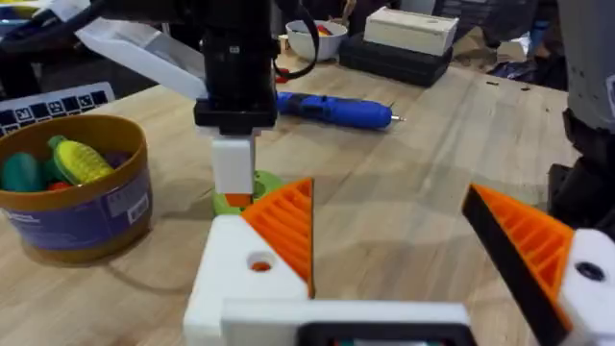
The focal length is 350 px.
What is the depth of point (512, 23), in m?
1.626
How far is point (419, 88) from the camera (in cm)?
76.9
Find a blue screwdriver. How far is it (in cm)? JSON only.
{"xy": [344, 111], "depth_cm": 58.1}
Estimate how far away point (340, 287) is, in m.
0.339
